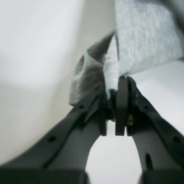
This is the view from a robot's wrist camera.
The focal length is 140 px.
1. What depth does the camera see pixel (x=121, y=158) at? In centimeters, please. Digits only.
13.8
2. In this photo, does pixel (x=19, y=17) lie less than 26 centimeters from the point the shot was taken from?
yes
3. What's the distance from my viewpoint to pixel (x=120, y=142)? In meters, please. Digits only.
0.139
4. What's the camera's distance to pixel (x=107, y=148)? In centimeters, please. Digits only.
14.0
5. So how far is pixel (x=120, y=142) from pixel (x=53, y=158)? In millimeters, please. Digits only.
97
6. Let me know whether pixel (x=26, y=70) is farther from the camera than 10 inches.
no
